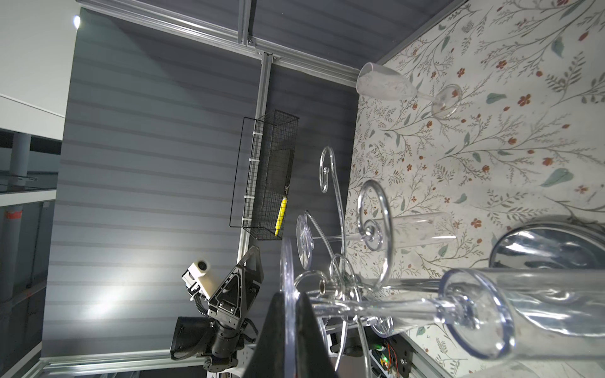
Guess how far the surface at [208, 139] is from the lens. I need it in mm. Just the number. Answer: 733
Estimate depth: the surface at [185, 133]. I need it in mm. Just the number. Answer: 714
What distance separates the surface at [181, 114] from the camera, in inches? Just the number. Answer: 27.9
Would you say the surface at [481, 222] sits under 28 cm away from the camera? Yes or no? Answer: No
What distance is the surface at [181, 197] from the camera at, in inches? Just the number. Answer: 28.2
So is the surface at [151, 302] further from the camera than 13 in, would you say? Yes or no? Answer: Yes
